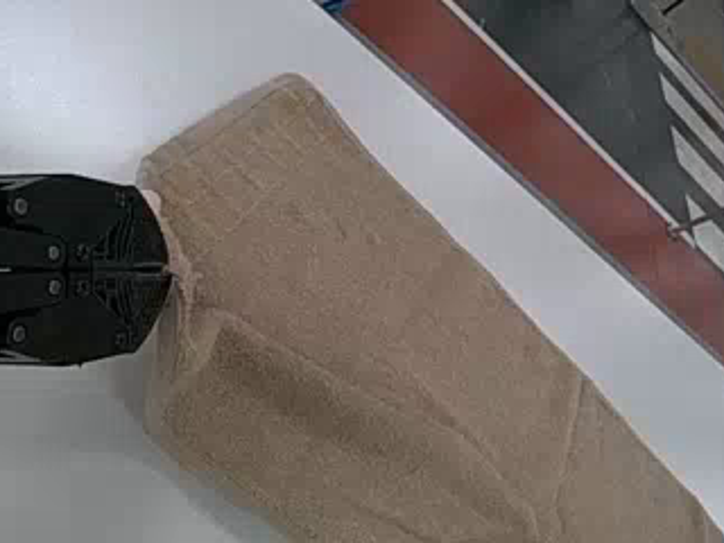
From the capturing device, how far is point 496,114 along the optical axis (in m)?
2.518

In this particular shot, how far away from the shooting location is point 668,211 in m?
3.428

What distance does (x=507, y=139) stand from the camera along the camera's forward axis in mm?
2467

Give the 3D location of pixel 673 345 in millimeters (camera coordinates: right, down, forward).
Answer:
(408, 97, 665)

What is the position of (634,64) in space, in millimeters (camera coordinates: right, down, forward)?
(2451, -1869, 4527)

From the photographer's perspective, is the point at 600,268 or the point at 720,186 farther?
the point at 720,186

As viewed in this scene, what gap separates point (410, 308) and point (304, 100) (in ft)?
0.661

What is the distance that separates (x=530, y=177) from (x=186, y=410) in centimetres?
242.1

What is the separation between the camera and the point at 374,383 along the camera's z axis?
1.126 ft

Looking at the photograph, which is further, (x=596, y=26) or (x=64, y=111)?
(x=596, y=26)

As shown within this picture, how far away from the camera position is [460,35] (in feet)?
8.714

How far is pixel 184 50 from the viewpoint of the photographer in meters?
0.369

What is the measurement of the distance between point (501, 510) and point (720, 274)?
13.068ft

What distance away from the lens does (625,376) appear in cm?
55.9

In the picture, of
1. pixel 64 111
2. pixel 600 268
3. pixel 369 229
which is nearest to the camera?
pixel 64 111

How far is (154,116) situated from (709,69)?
791.1 cm

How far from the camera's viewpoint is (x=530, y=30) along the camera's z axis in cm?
332.3

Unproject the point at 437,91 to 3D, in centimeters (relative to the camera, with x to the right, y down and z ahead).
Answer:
(34.3, -82.2, 225.4)

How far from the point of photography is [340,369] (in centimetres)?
33.2

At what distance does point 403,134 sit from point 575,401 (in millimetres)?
308

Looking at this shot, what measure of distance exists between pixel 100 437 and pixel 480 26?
3.149m

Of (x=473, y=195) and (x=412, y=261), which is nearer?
(x=412, y=261)

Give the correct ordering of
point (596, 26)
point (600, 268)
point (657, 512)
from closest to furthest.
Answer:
point (657, 512)
point (600, 268)
point (596, 26)
